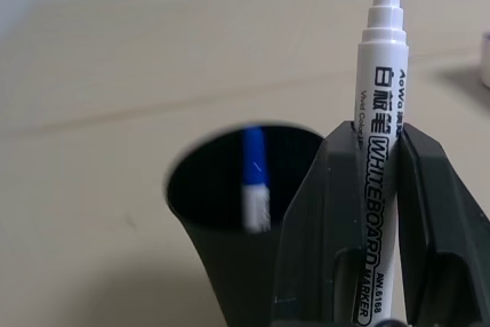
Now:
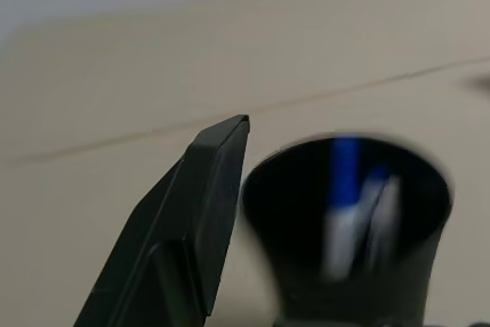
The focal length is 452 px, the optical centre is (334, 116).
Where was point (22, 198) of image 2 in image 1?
[19, 165]
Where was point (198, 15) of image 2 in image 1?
out of view
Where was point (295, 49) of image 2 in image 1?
[280, 36]
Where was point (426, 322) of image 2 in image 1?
hidden
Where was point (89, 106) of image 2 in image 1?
[85, 85]
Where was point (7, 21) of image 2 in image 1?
out of view
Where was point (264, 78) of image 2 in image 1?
[247, 63]
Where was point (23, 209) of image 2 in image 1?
[20, 175]
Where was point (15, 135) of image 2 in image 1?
[17, 109]
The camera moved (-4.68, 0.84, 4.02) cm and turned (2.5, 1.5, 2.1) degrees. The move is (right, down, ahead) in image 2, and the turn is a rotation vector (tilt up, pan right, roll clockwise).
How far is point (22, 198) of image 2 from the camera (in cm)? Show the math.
In image 1: (19, 165)
Lens distortion: small
With the camera's turn undone = (19, 165) rotated by (-2.5, -1.5, -2.1) degrees = (1, 198)
Shift in x = 1 - 22 = -21 px
Pixels from centre = 1 - 334 = -333 px
Depth = (focal length × move right - pixels from centre × move ahead) / shift = (452 × (-4.68) - (-333) × 4.02) / (-21) = (-2115.36 - (-1338.66)) / (-21) = -776.7 / (-21) = 37.0 cm
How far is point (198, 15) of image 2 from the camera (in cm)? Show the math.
In image 1: out of view, so can't triangulate
Estimated depth ≈ 81.5 cm
